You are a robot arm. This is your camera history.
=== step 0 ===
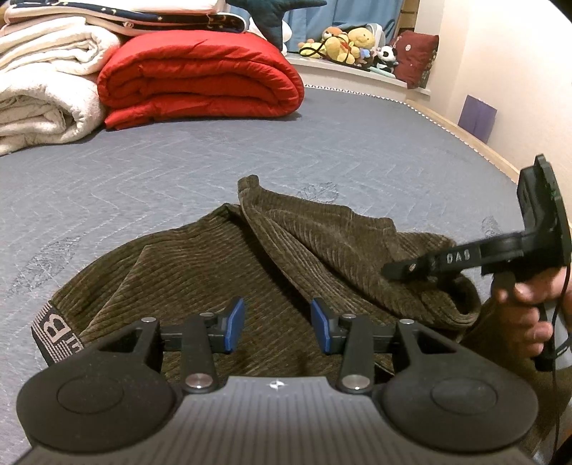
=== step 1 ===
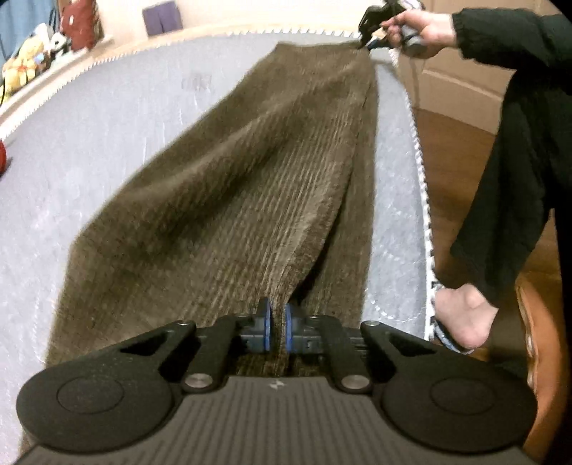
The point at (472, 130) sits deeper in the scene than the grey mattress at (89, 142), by 26.3 in.
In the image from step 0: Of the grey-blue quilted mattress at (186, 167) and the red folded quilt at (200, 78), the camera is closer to the grey-blue quilted mattress.
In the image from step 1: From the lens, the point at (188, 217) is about 7.6 in away.
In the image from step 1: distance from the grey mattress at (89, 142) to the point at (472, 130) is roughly 62.4 in
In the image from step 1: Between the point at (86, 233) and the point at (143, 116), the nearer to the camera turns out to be the point at (86, 233).
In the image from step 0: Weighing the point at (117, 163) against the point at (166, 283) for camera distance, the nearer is the point at (166, 283).
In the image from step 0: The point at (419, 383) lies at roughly 2.1 in from the camera.
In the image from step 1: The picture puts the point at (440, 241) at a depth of 29.3 in.
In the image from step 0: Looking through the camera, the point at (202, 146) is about 21.1 in away.
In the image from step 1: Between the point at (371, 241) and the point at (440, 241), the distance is 27.8 in.
